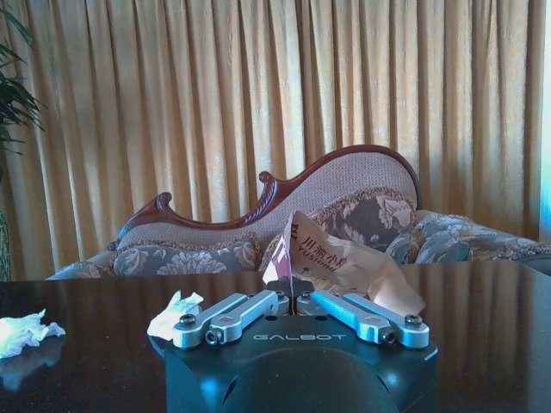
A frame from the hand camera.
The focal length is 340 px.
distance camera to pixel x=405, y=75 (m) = 2.24
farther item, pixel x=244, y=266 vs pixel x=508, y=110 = pixel x=508, y=110
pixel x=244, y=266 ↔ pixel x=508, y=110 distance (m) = 2.05
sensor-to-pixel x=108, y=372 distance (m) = 0.35
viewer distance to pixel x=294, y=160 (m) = 2.27
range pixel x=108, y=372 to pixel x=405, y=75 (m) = 2.42
